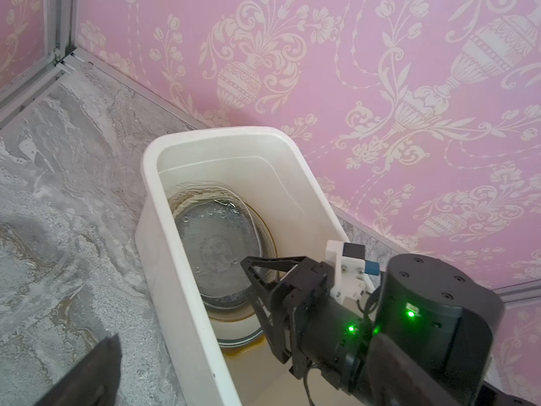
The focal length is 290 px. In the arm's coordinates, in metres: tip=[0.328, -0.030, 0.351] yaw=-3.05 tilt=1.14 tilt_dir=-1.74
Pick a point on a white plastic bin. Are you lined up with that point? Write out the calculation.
White plastic bin: at (263, 156)
Spot straight below the gripper: (95, 388)
Gap right in the image ≈ 0.149 m
Gap up in the image ≈ 0.274 m
Image right, in the arm's axes = (cos(yaw), sin(yaw)) = (cos(-3.05), sin(-3.05)) = (-0.996, -0.091)
Image up, in the arm's axes = (-sin(yaw), cos(yaw)) = (0.091, -0.996)
Move = gap right · image right + gap up · image up = 0.149 · (-0.996, -0.091) + 0.274 · (0.091, -0.996) = (-0.123, -0.286) m
Target = tip + move = (0.328, -0.030) + (-0.123, -0.286) = (0.205, -0.316) m
Length of the move = √((-0.123)² + (-0.286)²) = 0.311 m
Lined up (within 0.02 m)? 0.311 ≥ 0.02, so no
